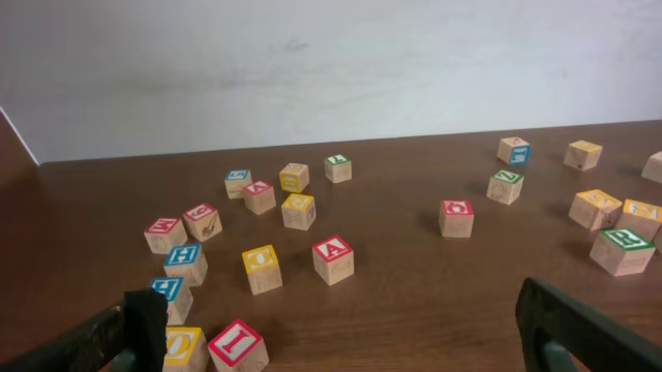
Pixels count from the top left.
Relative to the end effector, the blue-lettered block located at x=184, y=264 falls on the left.
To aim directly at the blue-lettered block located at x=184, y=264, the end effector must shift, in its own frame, down.
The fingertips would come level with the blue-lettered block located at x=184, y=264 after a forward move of 18.9 centimeters.
